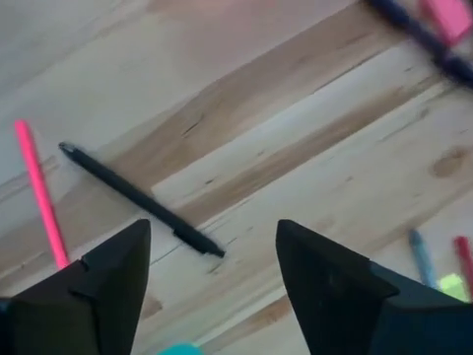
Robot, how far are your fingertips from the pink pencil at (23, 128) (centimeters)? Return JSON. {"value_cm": 18.2}
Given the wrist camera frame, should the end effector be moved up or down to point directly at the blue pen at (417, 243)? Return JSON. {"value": "down"}
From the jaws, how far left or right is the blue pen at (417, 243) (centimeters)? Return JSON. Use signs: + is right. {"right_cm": 18.2}
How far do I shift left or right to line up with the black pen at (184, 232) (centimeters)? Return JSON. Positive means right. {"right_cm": -1.5}
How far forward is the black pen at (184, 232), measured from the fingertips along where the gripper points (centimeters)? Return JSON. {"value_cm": 12.0}
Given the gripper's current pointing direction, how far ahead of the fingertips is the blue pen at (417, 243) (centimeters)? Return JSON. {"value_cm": 13.8}
